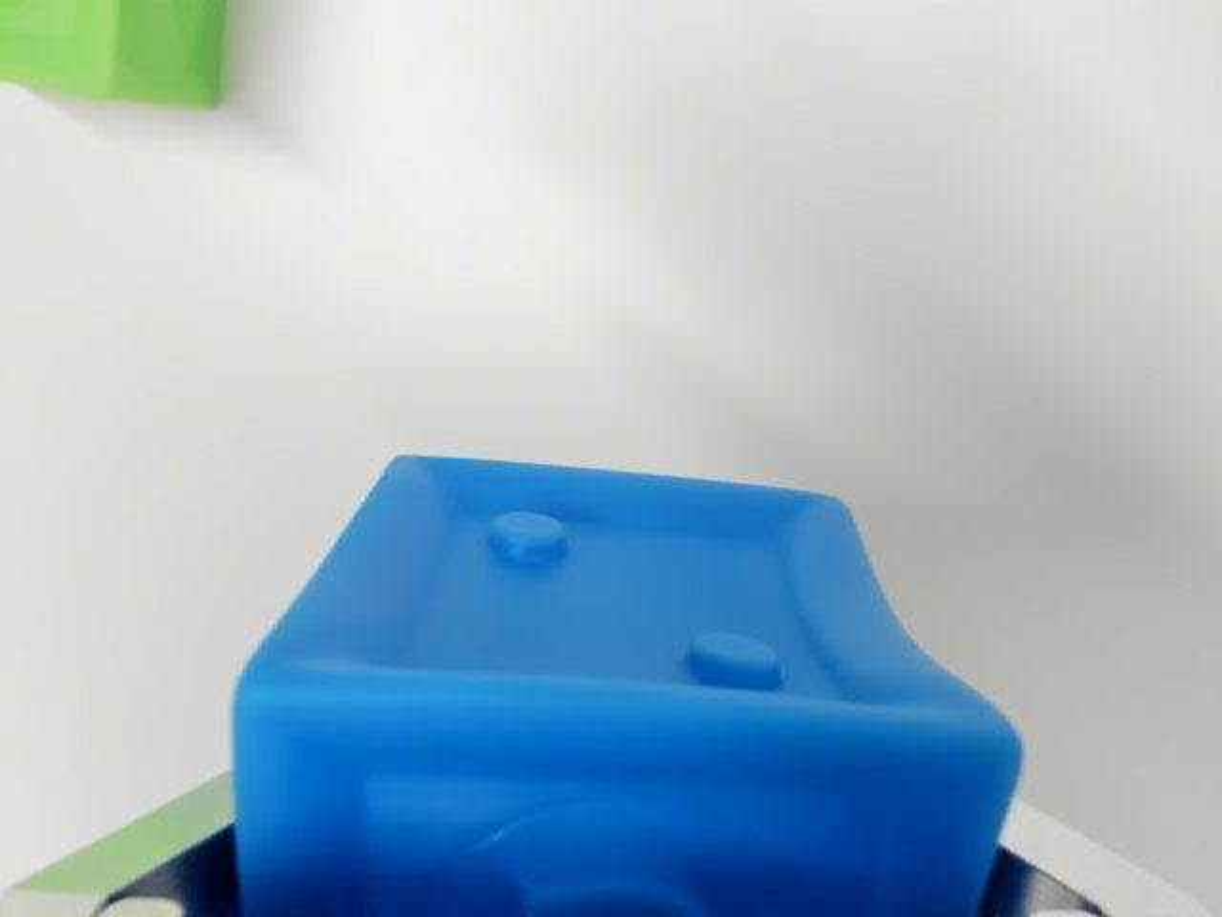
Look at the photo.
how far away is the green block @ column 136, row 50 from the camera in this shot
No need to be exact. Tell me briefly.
About 18 cm.
